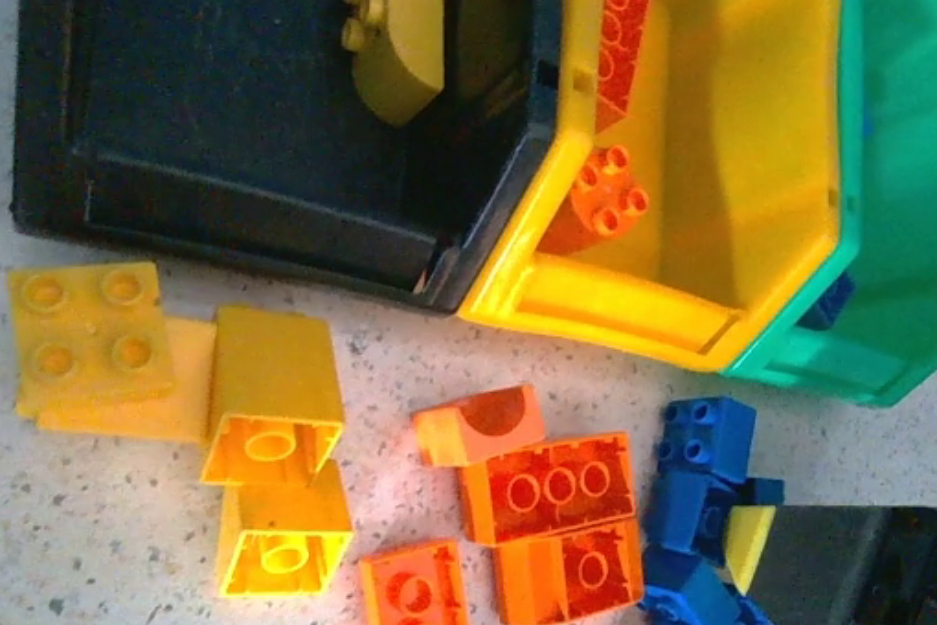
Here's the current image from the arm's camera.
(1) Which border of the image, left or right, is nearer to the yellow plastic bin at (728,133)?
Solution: right
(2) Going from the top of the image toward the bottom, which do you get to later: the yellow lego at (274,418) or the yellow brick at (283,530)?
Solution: the yellow brick
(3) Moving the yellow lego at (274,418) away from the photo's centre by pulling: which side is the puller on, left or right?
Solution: left
